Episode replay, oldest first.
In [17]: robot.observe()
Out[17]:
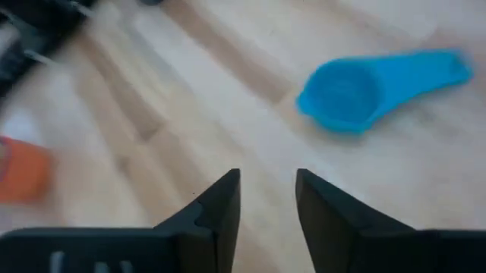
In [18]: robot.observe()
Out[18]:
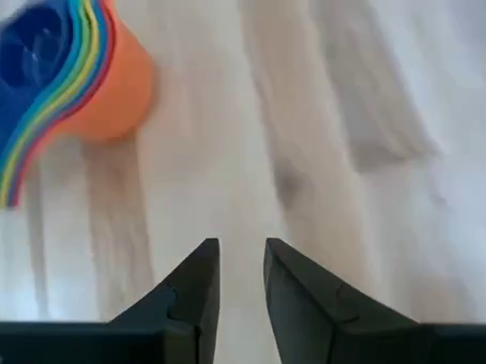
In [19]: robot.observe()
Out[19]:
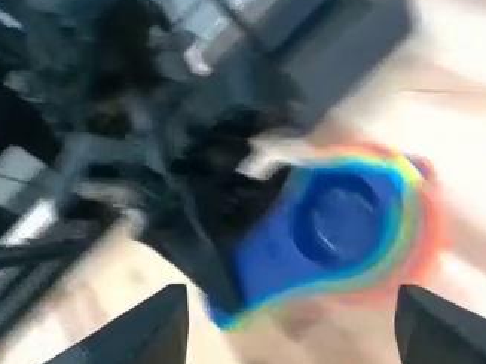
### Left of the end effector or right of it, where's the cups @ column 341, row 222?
right

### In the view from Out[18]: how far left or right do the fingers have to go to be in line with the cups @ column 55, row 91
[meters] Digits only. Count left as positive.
0.096

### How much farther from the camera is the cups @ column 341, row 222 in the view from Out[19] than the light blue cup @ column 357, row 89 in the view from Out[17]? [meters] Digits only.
0.051

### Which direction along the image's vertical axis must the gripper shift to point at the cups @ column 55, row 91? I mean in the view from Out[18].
up

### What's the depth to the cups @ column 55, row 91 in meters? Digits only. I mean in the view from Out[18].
0.189

